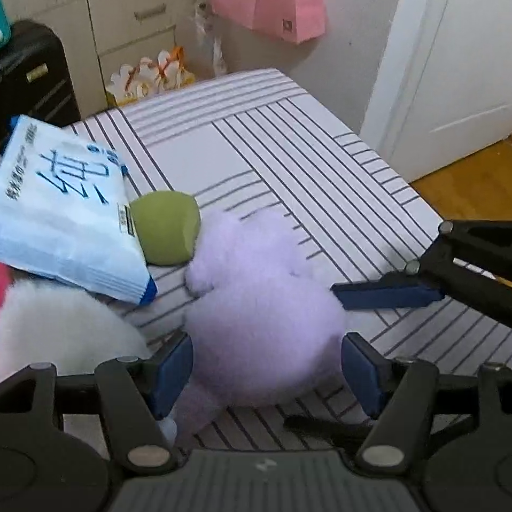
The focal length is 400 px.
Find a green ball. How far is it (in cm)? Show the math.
Location: (165, 228)
Endpoints: (158, 191), (180, 265)
Apparent span = sqrt((180 - 158)**2 + (265 - 191)**2) = 77 px
Actual span ~ 4.1 cm
Depth = focal length * actual span / apparent span = 400 * 4.1 / 77 = 21.3 cm
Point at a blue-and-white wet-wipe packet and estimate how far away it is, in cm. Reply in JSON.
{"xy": [61, 223], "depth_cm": 14.9}
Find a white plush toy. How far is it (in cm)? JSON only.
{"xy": [67, 324], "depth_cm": 12.7}
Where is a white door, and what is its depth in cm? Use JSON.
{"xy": [489, 36], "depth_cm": 77.2}
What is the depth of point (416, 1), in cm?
57.9
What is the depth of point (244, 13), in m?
0.786
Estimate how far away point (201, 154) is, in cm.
27.2
